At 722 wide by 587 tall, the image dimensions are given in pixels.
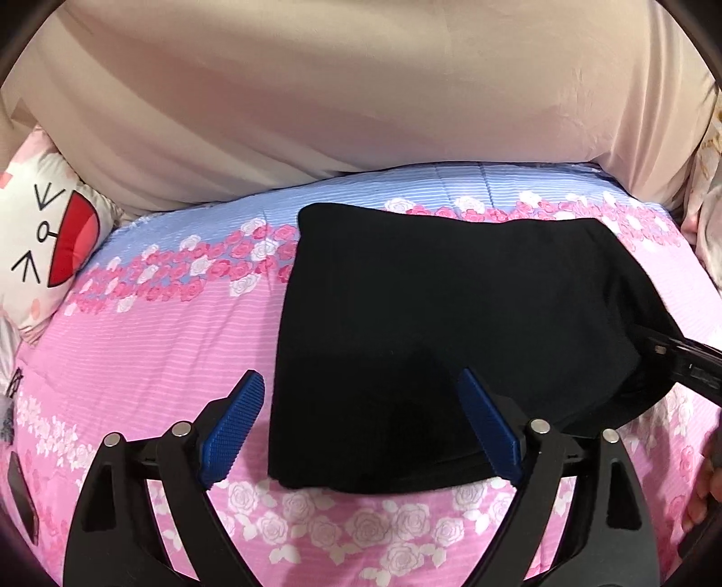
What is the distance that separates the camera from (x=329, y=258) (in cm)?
21.3

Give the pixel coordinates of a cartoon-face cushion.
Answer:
(41, 253)

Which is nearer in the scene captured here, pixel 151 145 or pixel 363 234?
pixel 363 234

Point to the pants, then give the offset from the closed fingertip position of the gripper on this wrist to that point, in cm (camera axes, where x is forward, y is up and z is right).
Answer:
(433, 325), offset (3.6, 1.5, 4.6)

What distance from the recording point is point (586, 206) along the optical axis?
12.03 inches

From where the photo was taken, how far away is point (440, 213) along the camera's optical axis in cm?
32.0

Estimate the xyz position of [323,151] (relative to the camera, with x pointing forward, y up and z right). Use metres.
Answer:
(0.330, 0.187, -0.048)

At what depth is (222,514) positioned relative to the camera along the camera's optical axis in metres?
0.125

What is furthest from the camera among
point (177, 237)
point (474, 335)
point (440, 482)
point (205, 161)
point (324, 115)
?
point (177, 237)

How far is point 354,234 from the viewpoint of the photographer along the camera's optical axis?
0.735 feet

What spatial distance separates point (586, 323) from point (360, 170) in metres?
0.347

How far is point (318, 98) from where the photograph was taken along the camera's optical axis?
0.241 meters

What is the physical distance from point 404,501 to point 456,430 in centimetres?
5.7

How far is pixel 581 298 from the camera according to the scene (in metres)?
0.159

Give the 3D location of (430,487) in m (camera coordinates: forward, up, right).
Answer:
(0.125, -0.109, 0.040)

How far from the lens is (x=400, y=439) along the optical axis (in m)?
0.132

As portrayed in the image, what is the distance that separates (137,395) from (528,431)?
29.5 centimetres

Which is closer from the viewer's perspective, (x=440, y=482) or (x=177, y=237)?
(x=440, y=482)

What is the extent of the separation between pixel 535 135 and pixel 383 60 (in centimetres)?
23.1
